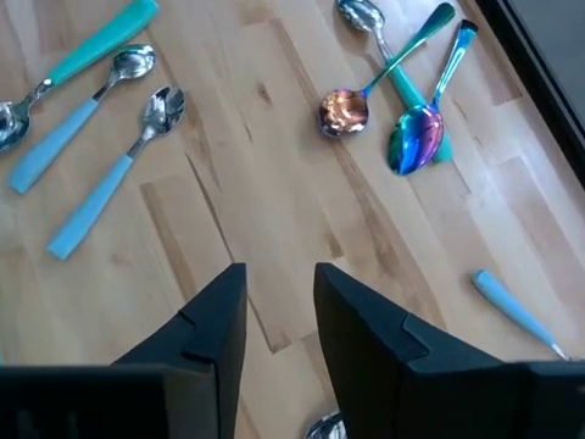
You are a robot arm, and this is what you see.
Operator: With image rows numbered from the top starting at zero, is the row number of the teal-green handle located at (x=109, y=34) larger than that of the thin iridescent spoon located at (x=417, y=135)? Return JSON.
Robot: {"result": "no"}
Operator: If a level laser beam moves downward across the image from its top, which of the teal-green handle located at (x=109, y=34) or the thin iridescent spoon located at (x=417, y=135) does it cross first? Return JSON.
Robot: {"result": "the teal-green handle"}
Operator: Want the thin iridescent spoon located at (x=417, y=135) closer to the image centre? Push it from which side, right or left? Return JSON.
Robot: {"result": "right"}
